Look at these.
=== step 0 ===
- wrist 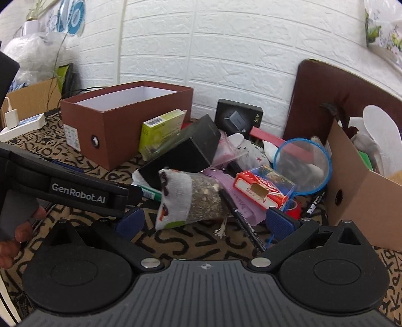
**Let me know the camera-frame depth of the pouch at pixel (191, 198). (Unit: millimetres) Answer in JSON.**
{"result_mm": 192}

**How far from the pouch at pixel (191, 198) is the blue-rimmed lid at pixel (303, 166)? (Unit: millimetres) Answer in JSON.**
{"result_mm": 202}

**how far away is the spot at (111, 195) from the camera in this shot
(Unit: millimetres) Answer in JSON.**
{"result_mm": 115}

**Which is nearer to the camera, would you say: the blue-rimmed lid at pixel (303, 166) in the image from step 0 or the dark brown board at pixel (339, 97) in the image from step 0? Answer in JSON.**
{"result": "blue-rimmed lid"}

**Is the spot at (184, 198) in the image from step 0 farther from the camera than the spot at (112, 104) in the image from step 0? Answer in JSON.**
{"result": false}

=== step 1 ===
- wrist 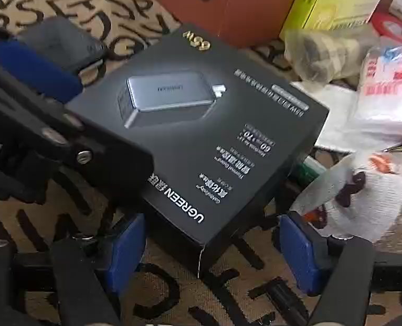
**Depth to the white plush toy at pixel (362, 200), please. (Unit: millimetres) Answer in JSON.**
{"result_mm": 163}

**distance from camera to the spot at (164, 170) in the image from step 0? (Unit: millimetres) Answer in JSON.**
{"result_mm": 186}

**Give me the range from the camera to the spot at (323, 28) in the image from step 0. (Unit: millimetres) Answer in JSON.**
{"result_mm": 318}

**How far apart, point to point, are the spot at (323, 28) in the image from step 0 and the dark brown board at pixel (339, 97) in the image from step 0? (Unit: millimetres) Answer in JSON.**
{"result_mm": 193}

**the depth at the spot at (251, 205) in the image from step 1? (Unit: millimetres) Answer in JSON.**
{"result_mm": 177}

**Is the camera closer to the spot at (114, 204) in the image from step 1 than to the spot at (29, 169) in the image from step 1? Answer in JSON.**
{"result": false}

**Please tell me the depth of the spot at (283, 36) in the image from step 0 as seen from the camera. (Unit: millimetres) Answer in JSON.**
{"result_mm": 381}

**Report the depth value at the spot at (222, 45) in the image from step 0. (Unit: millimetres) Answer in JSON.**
{"result_mm": 461}

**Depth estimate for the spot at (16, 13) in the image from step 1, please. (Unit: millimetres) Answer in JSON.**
{"result_mm": 302}

